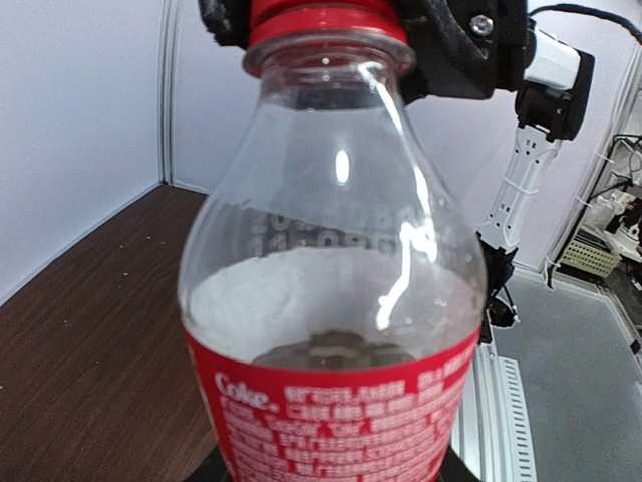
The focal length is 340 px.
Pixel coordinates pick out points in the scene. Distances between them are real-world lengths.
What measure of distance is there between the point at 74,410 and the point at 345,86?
0.45 metres

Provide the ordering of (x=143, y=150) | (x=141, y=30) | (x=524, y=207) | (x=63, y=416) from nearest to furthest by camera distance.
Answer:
(x=63, y=416) < (x=524, y=207) < (x=141, y=30) < (x=143, y=150)

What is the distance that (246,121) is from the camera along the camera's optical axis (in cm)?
71.8

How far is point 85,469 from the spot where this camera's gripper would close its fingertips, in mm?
350

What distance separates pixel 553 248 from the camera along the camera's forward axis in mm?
698

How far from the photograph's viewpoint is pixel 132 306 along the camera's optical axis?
44.9 centimetres

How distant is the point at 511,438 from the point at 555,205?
53.0cm

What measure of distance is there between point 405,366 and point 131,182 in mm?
827

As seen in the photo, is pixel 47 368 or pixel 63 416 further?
pixel 47 368

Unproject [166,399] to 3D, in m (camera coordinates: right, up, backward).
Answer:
(-0.195, -0.176, -0.344)

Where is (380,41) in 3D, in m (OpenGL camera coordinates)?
(0.010, 0.039, -0.055)

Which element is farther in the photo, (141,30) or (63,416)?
(141,30)

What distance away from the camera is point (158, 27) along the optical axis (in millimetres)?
598

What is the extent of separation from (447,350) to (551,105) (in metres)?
0.46

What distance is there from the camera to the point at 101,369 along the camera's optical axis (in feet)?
1.15

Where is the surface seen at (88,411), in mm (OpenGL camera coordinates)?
(-284, -189, -298)

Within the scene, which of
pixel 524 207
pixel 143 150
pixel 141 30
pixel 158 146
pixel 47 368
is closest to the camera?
pixel 47 368

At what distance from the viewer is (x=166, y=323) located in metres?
0.44

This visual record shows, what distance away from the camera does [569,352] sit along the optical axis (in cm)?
51.8

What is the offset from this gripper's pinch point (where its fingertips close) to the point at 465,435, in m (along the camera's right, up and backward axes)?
(0.176, -0.185, -0.276)

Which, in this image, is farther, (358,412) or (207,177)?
(207,177)

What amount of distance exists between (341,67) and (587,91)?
0.45m

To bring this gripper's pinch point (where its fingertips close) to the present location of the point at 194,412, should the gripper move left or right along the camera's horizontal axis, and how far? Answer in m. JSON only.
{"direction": "left", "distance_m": 0.159}

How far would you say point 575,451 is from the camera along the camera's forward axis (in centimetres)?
34.3

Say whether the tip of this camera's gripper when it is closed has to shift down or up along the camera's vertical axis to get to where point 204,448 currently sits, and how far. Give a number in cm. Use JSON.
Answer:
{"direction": "down", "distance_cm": 16.1}

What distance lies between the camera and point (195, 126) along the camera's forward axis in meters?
0.75

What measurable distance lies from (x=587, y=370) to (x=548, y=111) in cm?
47.2
